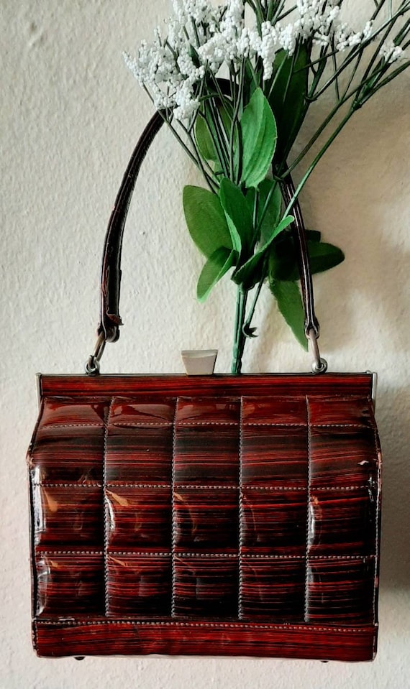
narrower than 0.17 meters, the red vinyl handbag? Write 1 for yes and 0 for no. 0
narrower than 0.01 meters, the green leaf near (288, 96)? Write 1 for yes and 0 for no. 0
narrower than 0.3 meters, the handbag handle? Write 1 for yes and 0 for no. 1
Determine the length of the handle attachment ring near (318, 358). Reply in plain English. It comes to about 0.034 meters.
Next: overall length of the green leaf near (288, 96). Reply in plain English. About 0.085 meters.
